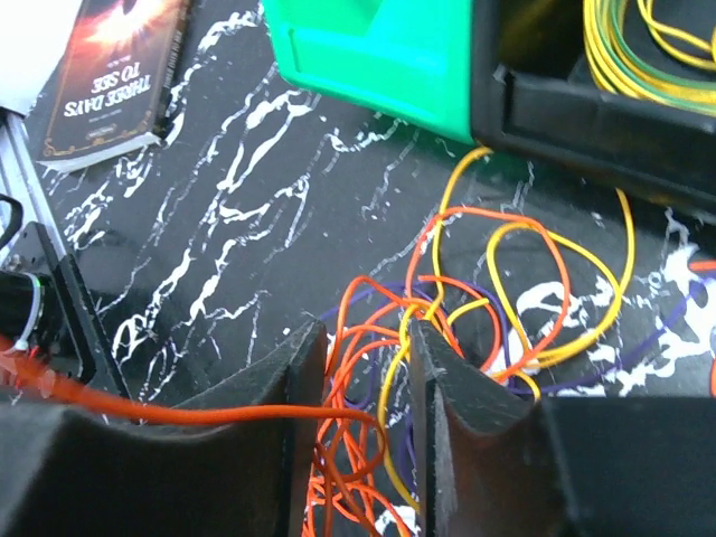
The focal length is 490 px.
<question>Depth reading at the point at (x=621, y=309)?
A) 4 cm
B) 16 cm
C) 8 cm
D) 2 cm</question>
<answer>B</answer>
<question>Please report the distance between the lens and the point at (x=529, y=366).
A) 31 cm
B) 17 cm</question>
<answer>B</answer>
<question>Let me check the distance from the point at (x=621, y=309) to the point at (x=200, y=358).
A) 22 cm
B) 43 cm</question>
<answer>A</answer>
<question>What depth would a depth sensor at the camera report for the point at (x=481, y=81)?
A) 10 cm
B) 25 cm
C) 38 cm
D) 16 cm</question>
<answer>D</answer>
<question>How far are the point at (x=529, y=366) and the point at (x=345, y=440) from each other?
A) 9 cm
B) 15 cm
C) 5 cm
D) 3 cm</question>
<answer>A</answer>
